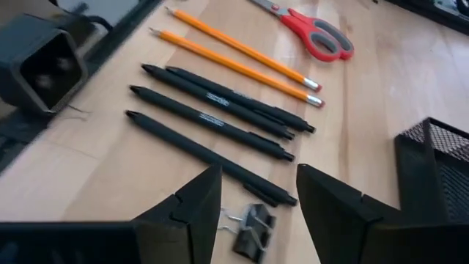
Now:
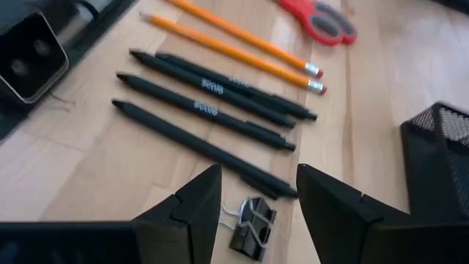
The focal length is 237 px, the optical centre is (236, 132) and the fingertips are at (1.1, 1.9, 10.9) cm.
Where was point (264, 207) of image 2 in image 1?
[265, 212]
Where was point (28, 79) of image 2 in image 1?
[51, 92]
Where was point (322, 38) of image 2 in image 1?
[320, 54]
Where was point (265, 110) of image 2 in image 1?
[267, 122]
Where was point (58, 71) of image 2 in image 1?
[76, 84]
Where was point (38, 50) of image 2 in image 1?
[60, 66]
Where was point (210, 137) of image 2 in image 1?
[215, 147]
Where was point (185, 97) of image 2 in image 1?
[192, 108]
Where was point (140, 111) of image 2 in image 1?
[150, 122]
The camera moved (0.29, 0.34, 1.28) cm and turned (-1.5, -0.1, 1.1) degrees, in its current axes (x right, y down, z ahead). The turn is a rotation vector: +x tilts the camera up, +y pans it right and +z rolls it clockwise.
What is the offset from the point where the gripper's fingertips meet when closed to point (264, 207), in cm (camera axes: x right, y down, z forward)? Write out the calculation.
Same point in image 1: (265, 212)
Lens distortion: small
Corrected for the turn = (265, 212) rotated by (1.5, 0.1, -1.1) degrees = (267, 205)
Parallax in x = 267 − 264 = 3 px, too small to triangulate
Depth ≈ 15.3 cm
Right of the camera = (x − centre x) × depth / focal length = (264 − 236) × 15.3 / 237 = 1.8 cm
Down from the camera = (y − centre y) × depth / focal length = (207 − 132) × 15.3 / 237 = 4.8 cm
Offset = (right, down, depth) − fingertips = (1.8, 4.8, 15.3) − (1.1, 1.9, 10.9) = (0.7, 2.9, 4.4) cm
Between the fingers? no
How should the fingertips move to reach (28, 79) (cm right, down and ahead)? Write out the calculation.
Same point in image 1: (51, 92)
Lens distortion: small
Corrected for the turn = (51, 92) rotated by (1.5, 0.1, -1.1) degrees = (50, 89)
Parallax in x = 50 − 28 = 22 px
Pixels from centre = 50 − 236 = -186 px
Depth = (focal length × move right − pixels from centre × move ahead) / parallax = (237 × 0.29 − (-186) × 1.28) / 22 = (68.73 − (-238.08)) / 22 = 306.81 / 22 = 13.9 cm
Right of the camera = (x − centre x) × depth / focal length = (28 − 236) × 13.9 / 237 = -12.2 cm
Down from the camera = (y − centre y) × depth / focal length = (79 − 132) × 13.9 / 237 = -3.1 cm
Offset = (right, down, depth) − fingertips = (-12.2, -3.1, 13.9) − (1.1, 1.9, 10.9) = (-13.3, -5.0, 3.0) cm
Between the fingers? no
